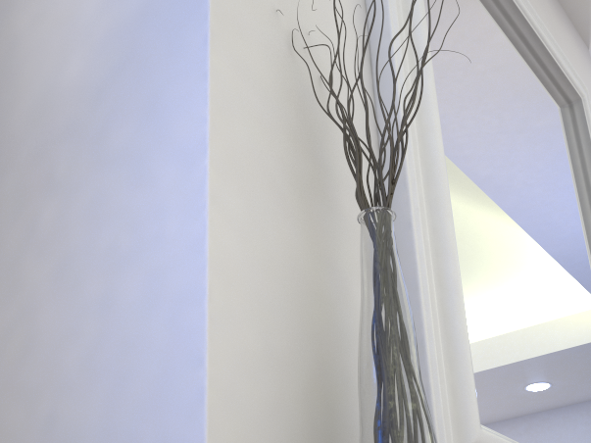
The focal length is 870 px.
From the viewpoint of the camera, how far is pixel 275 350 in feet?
1.99

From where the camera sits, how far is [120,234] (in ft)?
2.11

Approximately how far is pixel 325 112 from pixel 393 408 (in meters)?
0.28

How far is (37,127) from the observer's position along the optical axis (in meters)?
0.77

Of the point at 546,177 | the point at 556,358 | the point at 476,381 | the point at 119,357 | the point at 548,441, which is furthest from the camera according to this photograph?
the point at 546,177

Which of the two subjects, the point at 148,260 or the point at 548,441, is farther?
the point at 548,441

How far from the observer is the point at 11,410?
642 millimetres

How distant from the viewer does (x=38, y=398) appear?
2.06ft

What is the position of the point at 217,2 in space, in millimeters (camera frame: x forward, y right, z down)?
(698, -61, -171)

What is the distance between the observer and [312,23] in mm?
830

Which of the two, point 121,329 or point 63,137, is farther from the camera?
point 63,137

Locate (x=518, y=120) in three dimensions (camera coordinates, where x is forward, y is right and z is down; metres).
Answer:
(1.30, 0.33, -0.15)

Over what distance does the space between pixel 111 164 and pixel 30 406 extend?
0.19m

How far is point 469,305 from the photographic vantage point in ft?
2.96

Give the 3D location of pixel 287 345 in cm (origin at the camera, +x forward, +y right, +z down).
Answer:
(62, -1, 9)

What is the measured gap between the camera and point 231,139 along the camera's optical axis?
2.13ft

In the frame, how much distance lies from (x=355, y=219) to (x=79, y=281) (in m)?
0.25

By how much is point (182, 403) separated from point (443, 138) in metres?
0.56

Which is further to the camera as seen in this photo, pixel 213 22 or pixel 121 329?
pixel 213 22

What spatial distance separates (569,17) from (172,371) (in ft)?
5.47

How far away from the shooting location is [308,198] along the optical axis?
2.34 feet

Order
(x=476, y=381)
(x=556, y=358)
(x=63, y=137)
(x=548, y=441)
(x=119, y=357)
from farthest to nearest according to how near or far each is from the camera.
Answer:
1. (x=556, y=358)
2. (x=548, y=441)
3. (x=476, y=381)
4. (x=63, y=137)
5. (x=119, y=357)

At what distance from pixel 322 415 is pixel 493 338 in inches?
14.2
